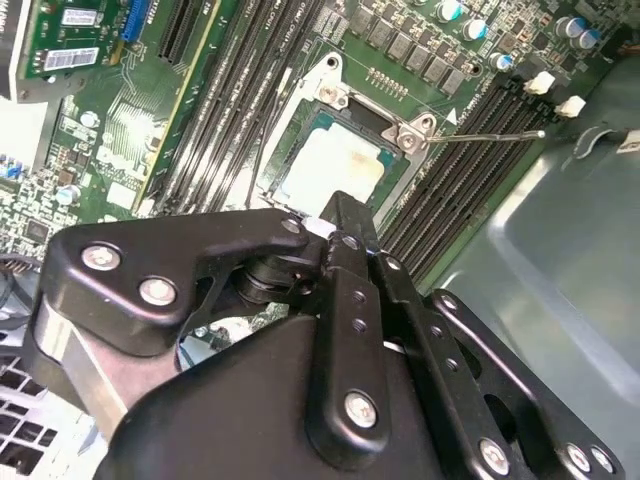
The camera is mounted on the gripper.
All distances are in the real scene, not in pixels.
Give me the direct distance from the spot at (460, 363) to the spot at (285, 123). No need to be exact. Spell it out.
fifteen centimetres
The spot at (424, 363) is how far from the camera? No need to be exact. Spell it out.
eight centimetres
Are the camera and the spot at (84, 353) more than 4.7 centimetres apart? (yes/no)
yes
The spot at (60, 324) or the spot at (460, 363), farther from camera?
the spot at (460, 363)
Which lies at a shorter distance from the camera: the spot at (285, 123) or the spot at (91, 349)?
the spot at (91, 349)
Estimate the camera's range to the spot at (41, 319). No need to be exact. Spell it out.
seven centimetres
